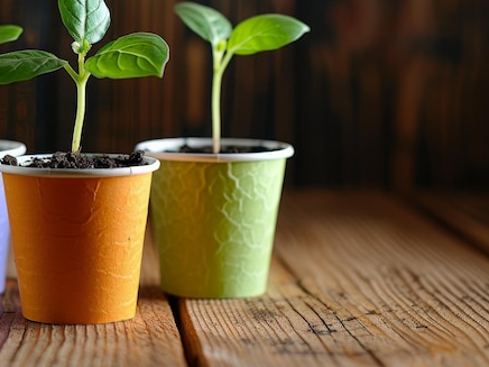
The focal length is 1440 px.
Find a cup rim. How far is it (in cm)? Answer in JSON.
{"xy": [76, 172], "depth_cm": 65.4}
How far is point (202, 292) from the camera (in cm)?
72.6
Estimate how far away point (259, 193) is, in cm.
72.4
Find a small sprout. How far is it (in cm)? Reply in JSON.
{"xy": [84, 35], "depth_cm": 67.9}
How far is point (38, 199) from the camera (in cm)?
65.8
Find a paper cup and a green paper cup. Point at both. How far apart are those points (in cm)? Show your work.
Paper cup: at (77, 239), depth ≈ 66.0 cm
Green paper cup: at (215, 216), depth ≈ 72.1 cm
Gap across the image ≈ 6.5 cm
Depth gap = 72.1 − 66.0 = 6.1 cm
Straight-line distance = √(gap across the image² + depth gap²) = √(6.5² + 6.1²) = 8.9 cm
